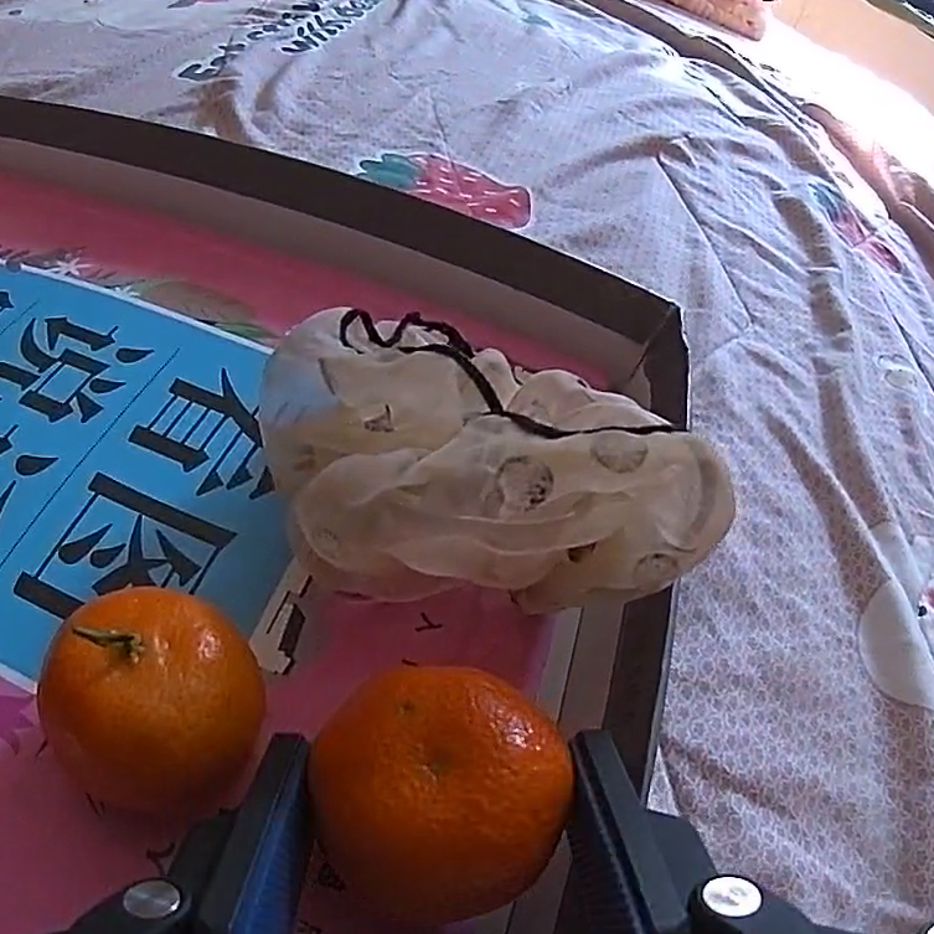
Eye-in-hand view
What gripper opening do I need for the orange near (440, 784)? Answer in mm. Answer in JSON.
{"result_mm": 36}

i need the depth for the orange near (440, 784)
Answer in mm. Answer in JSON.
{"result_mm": 98}

